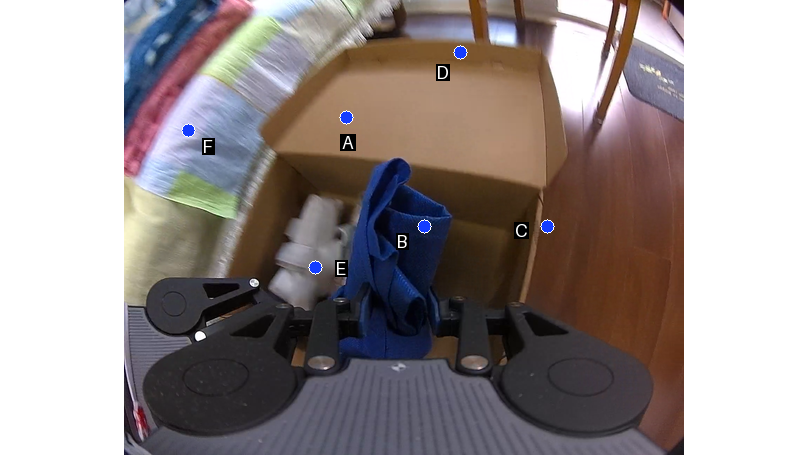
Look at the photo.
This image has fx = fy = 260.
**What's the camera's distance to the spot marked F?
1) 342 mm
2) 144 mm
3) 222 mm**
1

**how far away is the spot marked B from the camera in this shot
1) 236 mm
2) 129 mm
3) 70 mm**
2

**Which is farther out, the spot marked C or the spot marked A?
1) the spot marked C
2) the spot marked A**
1

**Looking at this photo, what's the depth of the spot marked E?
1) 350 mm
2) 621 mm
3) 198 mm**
1

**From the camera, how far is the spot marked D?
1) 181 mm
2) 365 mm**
2

